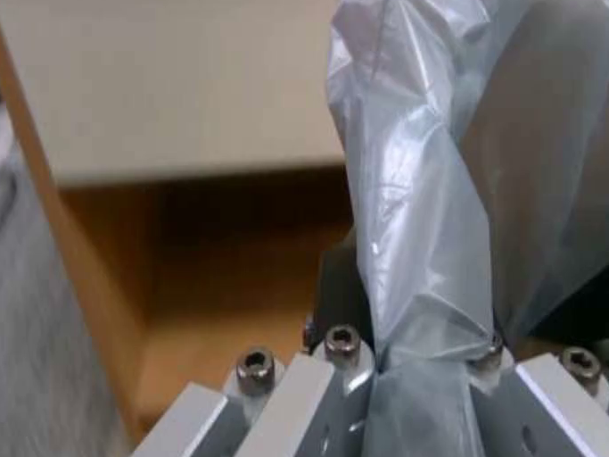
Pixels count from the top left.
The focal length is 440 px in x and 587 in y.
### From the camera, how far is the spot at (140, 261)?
49.2 centimetres

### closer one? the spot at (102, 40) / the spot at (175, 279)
the spot at (102, 40)

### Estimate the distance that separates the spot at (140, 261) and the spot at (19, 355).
21.6 centimetres

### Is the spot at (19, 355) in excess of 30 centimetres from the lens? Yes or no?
yes

